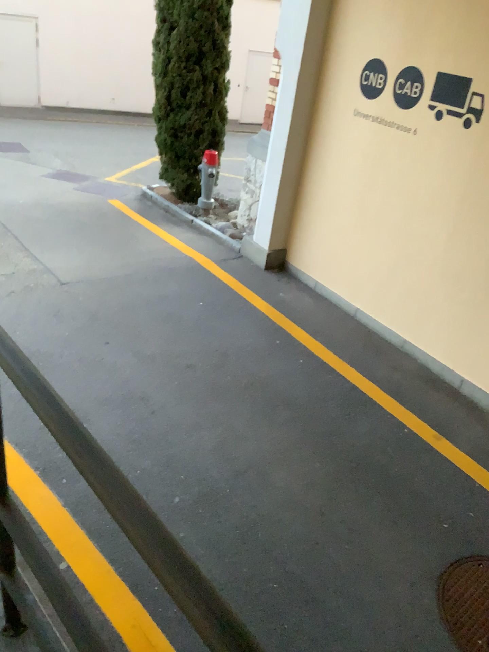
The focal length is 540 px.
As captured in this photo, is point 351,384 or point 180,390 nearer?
point 180,390

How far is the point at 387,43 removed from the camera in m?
4.59

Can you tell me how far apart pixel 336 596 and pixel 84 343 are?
101 inches

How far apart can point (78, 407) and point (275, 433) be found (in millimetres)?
1295

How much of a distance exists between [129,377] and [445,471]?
2236mm

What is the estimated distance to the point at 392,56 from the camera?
14.9 feet

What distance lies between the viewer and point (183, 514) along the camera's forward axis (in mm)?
2914

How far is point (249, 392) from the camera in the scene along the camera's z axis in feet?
13.1

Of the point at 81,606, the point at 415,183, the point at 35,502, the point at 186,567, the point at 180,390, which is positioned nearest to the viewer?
the point at 186,567

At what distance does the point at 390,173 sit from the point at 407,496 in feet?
9.09

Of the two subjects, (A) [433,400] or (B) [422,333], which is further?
(B) [422,333]

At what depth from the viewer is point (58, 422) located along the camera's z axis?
0.78 metres

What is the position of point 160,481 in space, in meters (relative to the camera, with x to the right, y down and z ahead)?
(-0.47, 0.93, 3.10)

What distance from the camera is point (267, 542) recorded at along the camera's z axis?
285cm

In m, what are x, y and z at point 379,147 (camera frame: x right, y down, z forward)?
(1.20, -1.51, 4.81)

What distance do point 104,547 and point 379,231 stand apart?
3.53m

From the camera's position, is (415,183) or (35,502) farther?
(415,183)

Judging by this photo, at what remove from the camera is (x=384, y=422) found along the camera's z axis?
3.88 meters

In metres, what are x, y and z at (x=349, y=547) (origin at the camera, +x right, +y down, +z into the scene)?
(0.56, 1.22, 2.90)

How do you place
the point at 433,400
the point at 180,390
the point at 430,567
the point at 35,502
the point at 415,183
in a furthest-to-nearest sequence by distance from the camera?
the point at 415,183
the point at 433,400
the point at 180,390
the point at 430,567
the point at 35,502

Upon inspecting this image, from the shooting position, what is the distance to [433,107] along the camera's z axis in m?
4.24

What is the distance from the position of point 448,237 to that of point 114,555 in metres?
3.34

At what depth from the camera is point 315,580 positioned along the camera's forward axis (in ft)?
8.84
